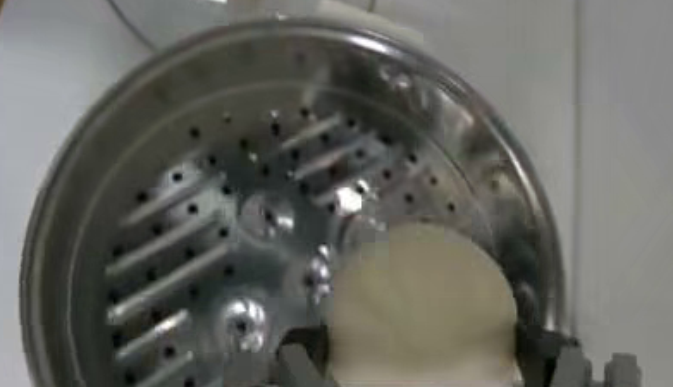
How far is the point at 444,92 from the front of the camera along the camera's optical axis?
38.1 centimetres

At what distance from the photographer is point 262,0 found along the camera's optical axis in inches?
23.85

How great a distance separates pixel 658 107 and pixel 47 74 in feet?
1.88

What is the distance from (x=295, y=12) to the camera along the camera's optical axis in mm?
609

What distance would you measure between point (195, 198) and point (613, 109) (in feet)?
1.52

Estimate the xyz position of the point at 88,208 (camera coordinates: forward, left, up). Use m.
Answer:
(0.345, 0.142, -0.009)

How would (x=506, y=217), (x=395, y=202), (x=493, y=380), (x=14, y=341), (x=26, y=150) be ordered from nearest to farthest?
1. (x=493, y=380)
2. (x=506, y=217)
3. (x=395, y=202)
4. (x=14, y=341)
5. (x=26, y=150)

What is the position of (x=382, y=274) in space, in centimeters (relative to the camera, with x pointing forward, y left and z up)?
(21.6, -1.8, -3.1)

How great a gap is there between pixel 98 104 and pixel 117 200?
7.5 cm

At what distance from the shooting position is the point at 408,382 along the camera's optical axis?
19.8 centimetres

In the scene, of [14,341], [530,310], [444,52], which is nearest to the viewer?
[530,310]

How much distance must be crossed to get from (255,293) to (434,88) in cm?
17.9

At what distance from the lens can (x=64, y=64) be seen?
0.55 meters

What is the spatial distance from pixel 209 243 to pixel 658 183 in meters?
0.41

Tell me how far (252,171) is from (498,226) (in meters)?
0.17

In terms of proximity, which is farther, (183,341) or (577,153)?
(577,153)

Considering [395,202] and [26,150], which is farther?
[26,150]

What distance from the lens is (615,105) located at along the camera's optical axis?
1.965ft

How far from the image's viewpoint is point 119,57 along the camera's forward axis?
22.14 inches

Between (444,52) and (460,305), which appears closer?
(460,305)

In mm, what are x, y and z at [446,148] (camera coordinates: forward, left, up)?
(413, -81, 33)

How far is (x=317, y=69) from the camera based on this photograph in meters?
0.40

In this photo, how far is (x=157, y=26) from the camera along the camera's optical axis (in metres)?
0.58
